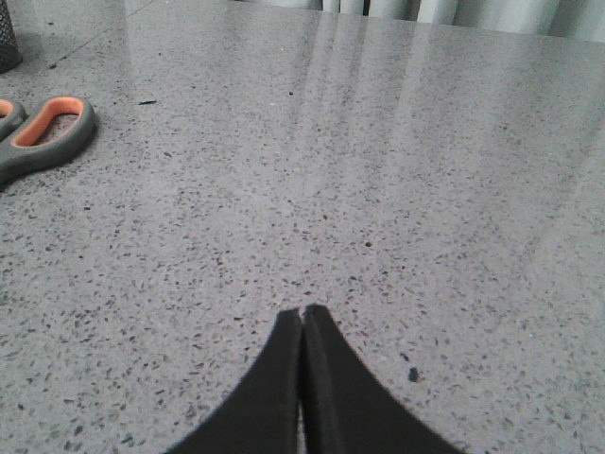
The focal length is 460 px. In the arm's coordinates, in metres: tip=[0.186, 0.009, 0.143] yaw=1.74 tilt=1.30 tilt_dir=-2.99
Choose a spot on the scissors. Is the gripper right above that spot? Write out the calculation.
Scissors: pixel (24, 156)
Going straight down, the gripper lands at: (301, 433)
Gap right in the picture ~ -0.139 m
Gap up in the picture ~ 0.133 m
Picture right, in the arm's axes = (cos(yaw), sin(yaw)) = (cos(1.74), sin(1.74)) = (-0.168, 0.986)
Picture up, in the arm's axes = (-sin(yaw), cos(yaw)) = (-0.986, -0.168)
Move = gap right * picture right + gap up * picture up = -0.139 * (-0.168, 0.986) + 0.133 * (-0.986, -0.168) = (-0.108, -0.159) m
Target = tip + move = (0.186, 0.009) + (-0.108, -0.159) = (0.078, -0.150) m
Distance to move = sqrt((-0.108)**2 + (-0.159)**2) = 0.192 m
Lined up (within 0.02 m)? 0.192 >= 0.02, so no
